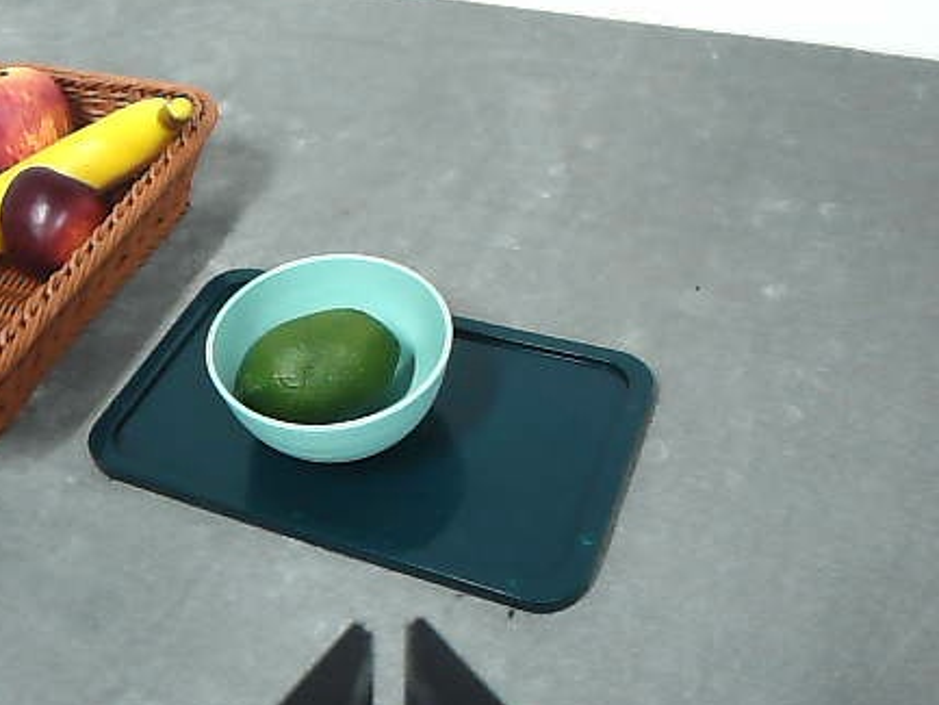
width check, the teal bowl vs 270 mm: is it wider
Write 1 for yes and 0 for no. 0
